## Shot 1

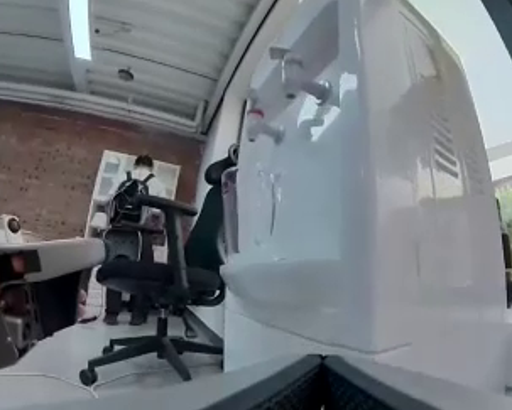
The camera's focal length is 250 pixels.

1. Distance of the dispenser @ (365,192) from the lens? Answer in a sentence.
As far as I can tell, the dispenser @ (365,192) is 152 mm from the camera.
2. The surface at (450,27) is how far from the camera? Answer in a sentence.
The camera is separated from the surface at (450,27) by 686 mm.
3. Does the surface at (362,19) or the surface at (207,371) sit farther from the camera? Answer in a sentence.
Comparing the surface at (362,19) with the surface at (207,371), the object at greater depth is the surface at (207,371).
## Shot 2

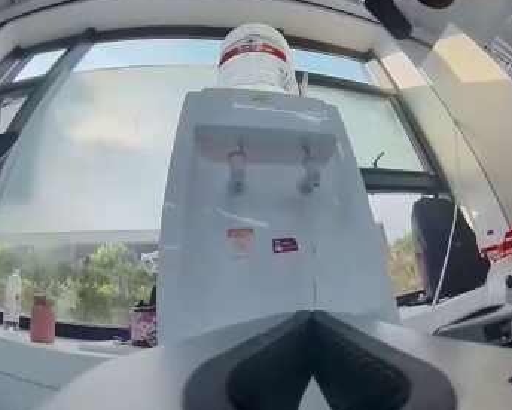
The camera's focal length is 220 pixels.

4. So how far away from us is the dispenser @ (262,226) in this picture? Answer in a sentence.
Looking through the camera, the dispenser @ (262,226) is about 309 mm away.
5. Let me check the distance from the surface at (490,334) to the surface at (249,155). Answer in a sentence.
The direct distance between the surface at (490,334) and the surface at (249,155) works out to 391 mm.
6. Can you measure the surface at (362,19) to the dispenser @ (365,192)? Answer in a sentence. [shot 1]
The distance separating the surface at (362,19) and the dispenser @ (365,192) is roughly 178 mm.
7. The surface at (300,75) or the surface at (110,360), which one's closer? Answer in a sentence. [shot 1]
Comparing how far the surface at (110,360) and the surface at (300,75) are from the camera, the nearer is the surface at (300,75).
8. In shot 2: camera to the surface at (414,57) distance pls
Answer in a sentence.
The scene depth at the surface at (414,57) is 1307 mm.
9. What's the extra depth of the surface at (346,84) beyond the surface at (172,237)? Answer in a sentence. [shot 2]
Along the optical axis, the surface at (346,84) is offset behind the surface at (172,237) by 1116 mm.
